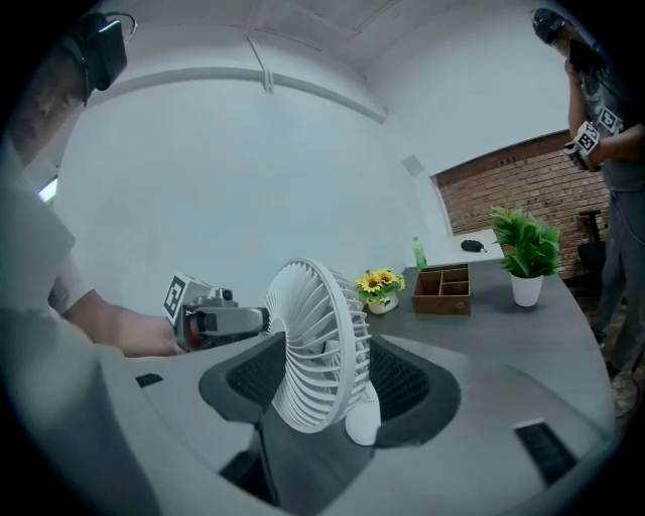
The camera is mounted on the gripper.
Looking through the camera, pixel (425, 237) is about 56 inches away.
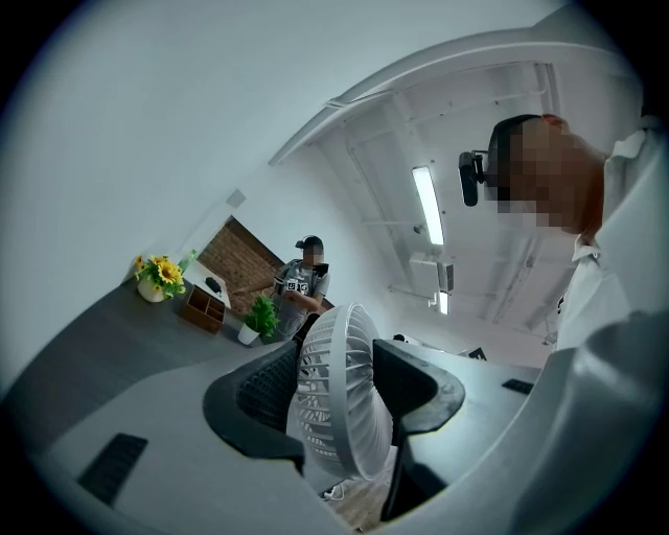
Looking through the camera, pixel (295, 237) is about 99 inches away.
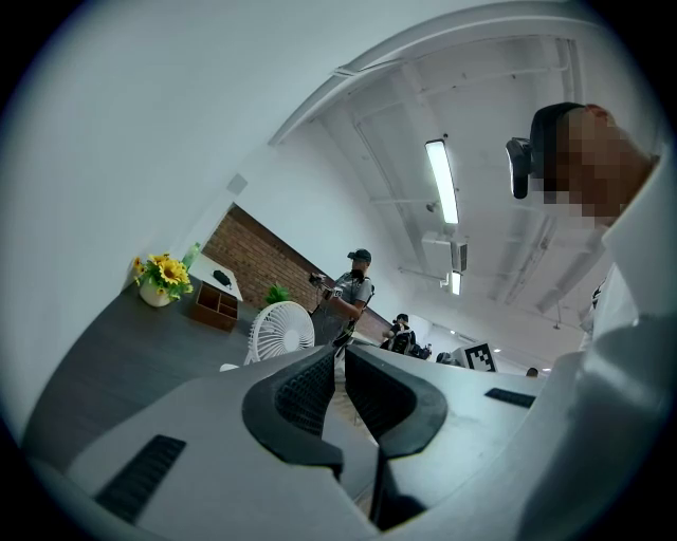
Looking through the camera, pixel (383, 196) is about 117 inches away.
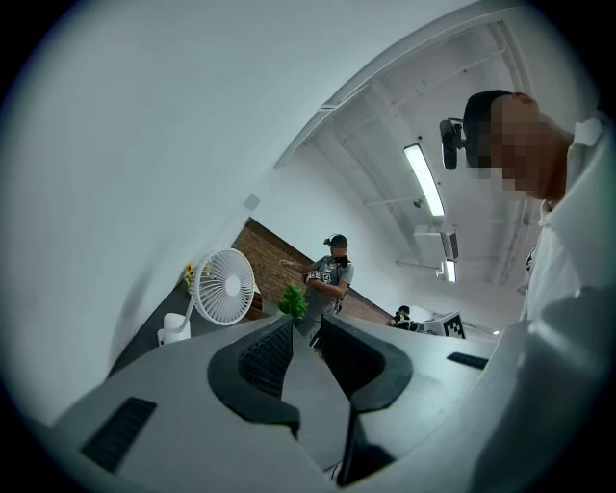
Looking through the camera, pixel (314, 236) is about 110 inches away.
